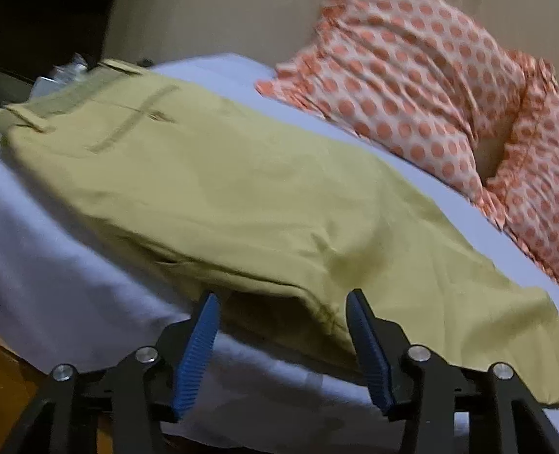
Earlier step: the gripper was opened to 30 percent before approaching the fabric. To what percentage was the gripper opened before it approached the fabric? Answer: The gripper was opened to 30 percent before it approached the fabric.
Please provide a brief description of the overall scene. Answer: A large piece of olive-green fabric lies loosely across a pale-covered, bed-like surface. Patterned cushions in a reddish-orange and white design rest behind it. Two dark gripper fingers are visible at the lower edge of the view.
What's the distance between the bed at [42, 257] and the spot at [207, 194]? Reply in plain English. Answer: Straight-line distance, the bed at [42, 257] to the spot at [207, 194]: 11.5 centimeters.
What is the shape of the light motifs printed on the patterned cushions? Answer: Small diamond-like shapes
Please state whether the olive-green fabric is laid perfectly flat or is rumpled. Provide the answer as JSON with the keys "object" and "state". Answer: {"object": "olive-green fabric", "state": "rumpled"}
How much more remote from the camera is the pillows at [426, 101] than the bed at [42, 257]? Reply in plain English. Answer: Seen from the camera, the pillows at [426, 101] lie further off than the bed at [42, 257] by about 33.7 centimeters.
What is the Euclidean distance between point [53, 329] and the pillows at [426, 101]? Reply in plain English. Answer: In the real scene, point [53, 329] and the pillows at [426, 101] are separated by 61.6 centimeters, point to point.
